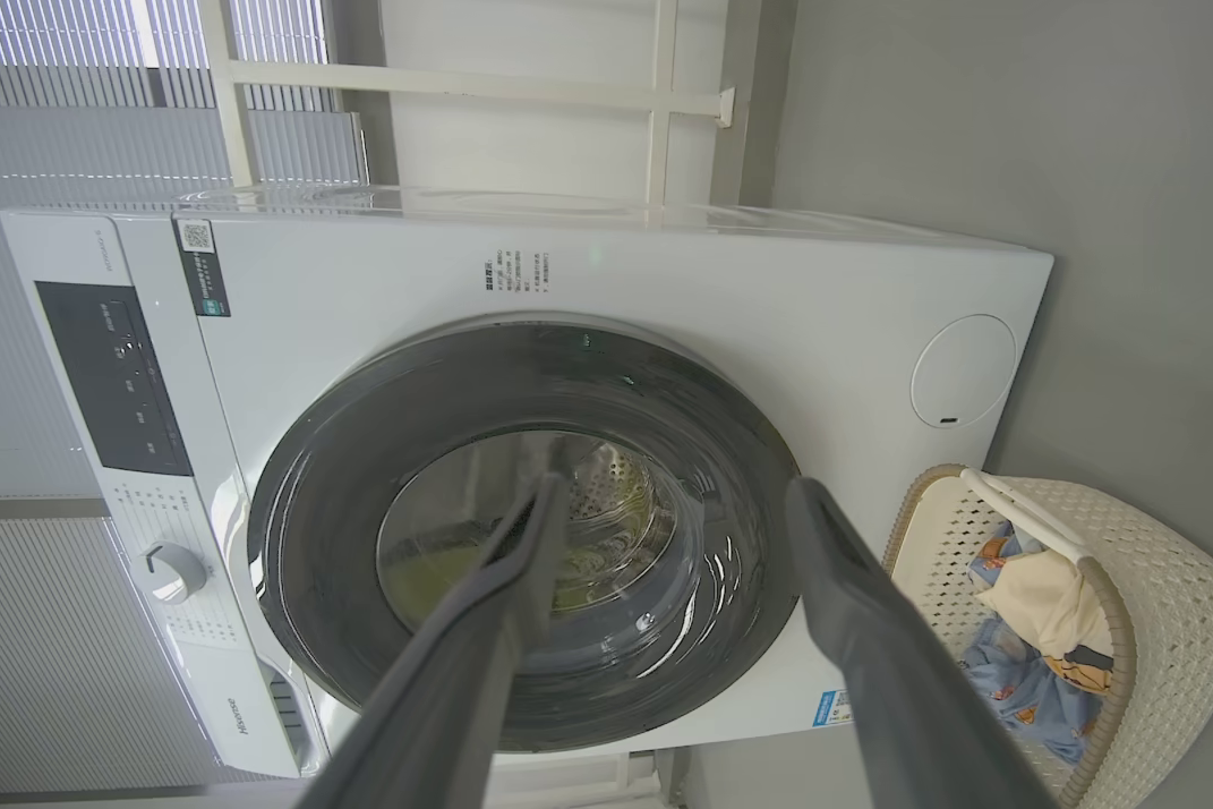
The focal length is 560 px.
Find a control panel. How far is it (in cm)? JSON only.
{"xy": [111, 380], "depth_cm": 38.3}
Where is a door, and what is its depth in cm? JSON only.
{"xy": [322, 468], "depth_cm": 39.0}
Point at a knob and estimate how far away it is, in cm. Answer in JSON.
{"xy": [174, 571], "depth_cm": 45.2}
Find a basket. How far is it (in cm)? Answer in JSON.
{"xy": [1181, 582], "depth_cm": 33.0}
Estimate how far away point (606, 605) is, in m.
0.586
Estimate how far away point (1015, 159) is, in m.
0.536
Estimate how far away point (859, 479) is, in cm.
53.0
